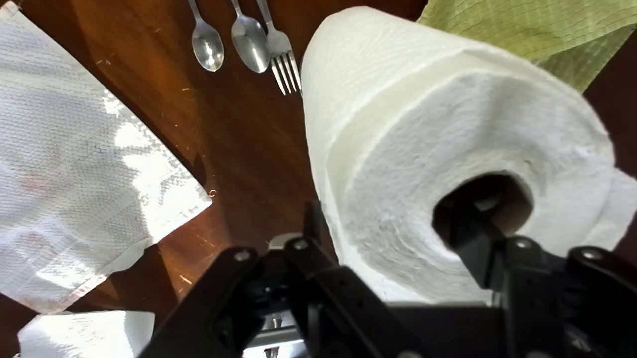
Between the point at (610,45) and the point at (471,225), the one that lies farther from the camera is the point at (610,45).
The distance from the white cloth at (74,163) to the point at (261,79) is 22.2 centimetres.
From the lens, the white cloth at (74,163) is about 39.8 centimetres away.
